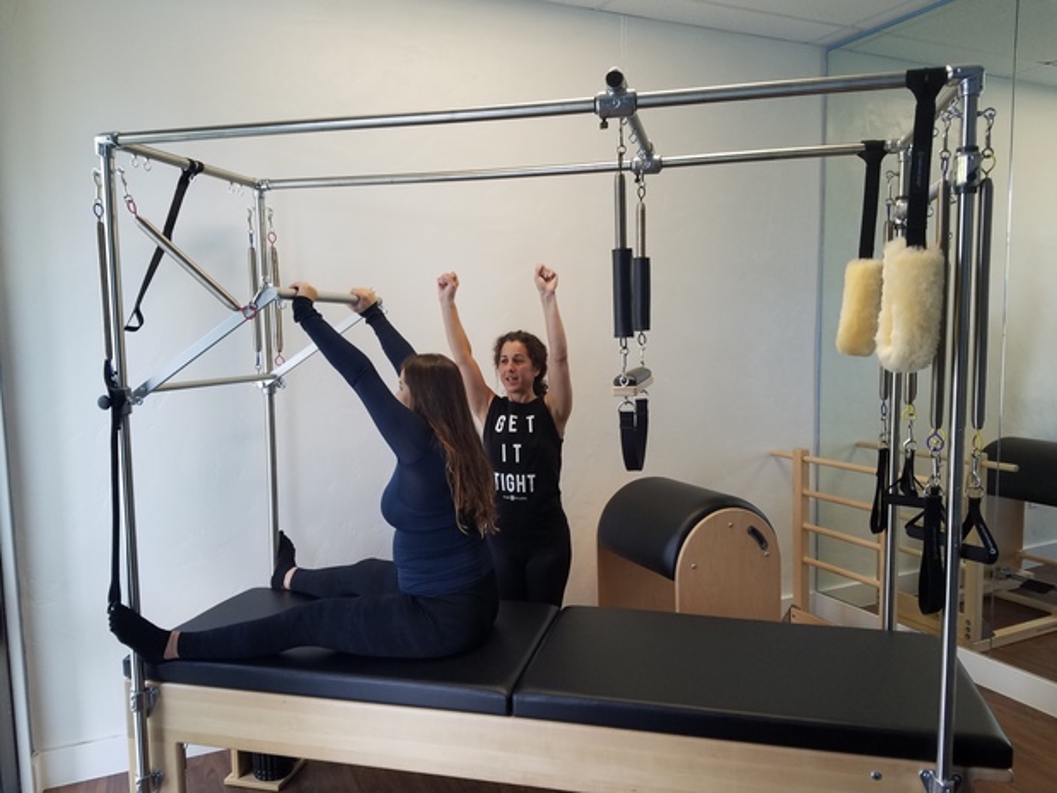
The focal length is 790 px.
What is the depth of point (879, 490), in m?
2.466
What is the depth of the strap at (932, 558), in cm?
178.4
